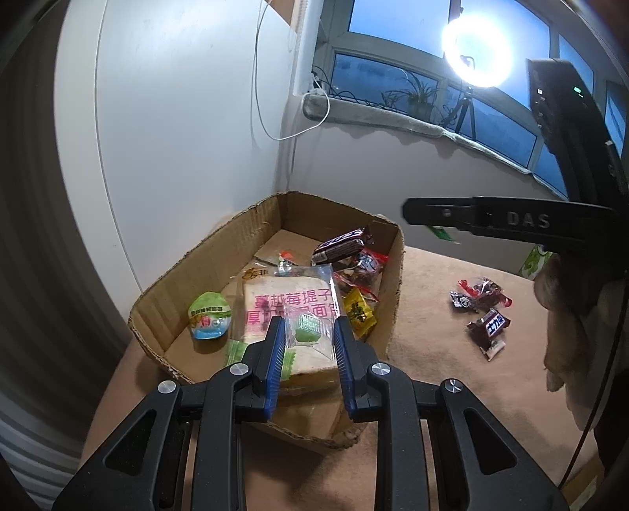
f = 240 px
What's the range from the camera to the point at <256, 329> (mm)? Approx. 184 millimeters.
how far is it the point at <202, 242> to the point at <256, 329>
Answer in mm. Approx. 104 millimeters.
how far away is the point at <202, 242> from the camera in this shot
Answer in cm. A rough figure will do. Approx. 22 centimeters.
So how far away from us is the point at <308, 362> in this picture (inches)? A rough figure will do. Approx. 6 inches.
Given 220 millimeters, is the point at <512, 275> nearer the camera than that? No.
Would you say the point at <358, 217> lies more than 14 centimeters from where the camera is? Yes.
